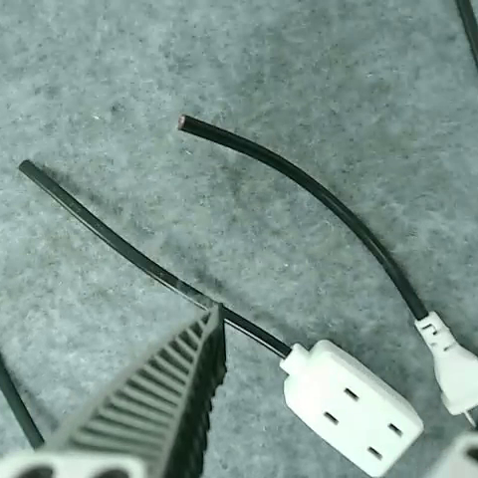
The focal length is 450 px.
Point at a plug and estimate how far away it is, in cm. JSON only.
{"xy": [335, 393], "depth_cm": 16.6}
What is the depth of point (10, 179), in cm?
17.7
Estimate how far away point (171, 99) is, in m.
0.17
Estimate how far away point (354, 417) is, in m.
0.17
